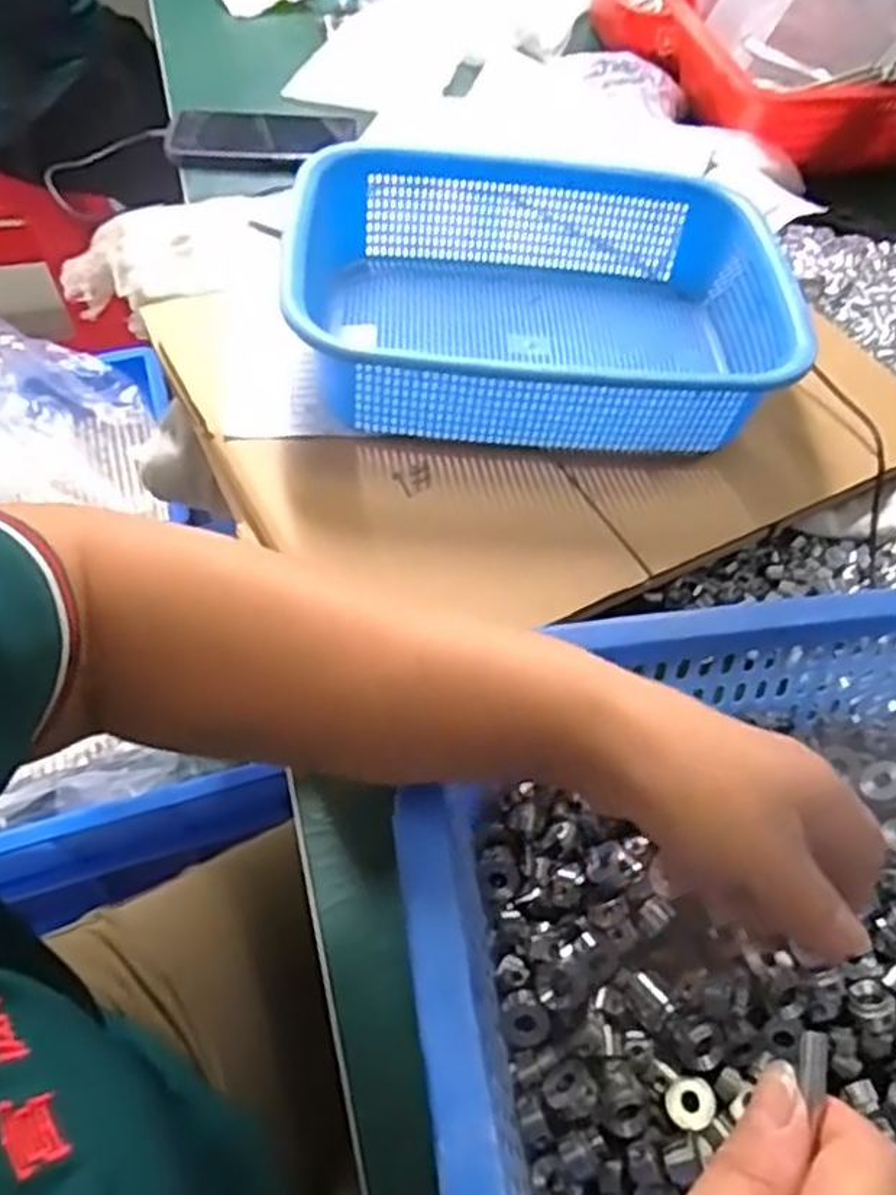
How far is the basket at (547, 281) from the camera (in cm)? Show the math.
Edges: (279, 284), (815, 336)
Physical size ~ 32.0 cm
Size in pixels = sqrt((815 - 279)**2 + (336 - 284)**2) = 539 px
Focal length ~ 890 px
Depth = focal length * physical size / size in pixels = 890 * 32.0 / 539 = 52.8 cm
